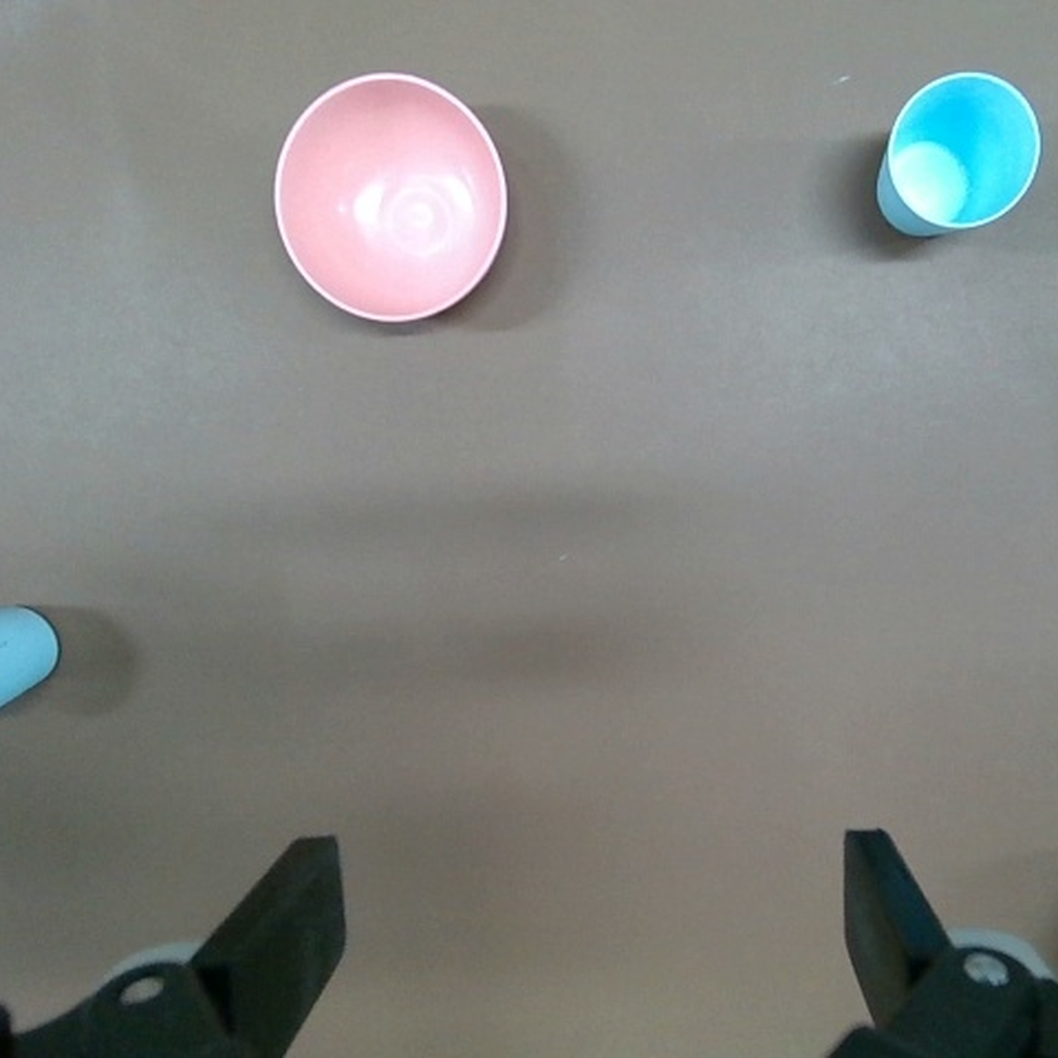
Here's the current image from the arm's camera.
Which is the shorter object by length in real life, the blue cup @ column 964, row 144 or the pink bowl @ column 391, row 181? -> the blue cup
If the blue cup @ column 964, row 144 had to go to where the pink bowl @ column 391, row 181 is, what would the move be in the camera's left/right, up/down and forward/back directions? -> left 0.338 m / down 0.011 m / forward 0.028 m
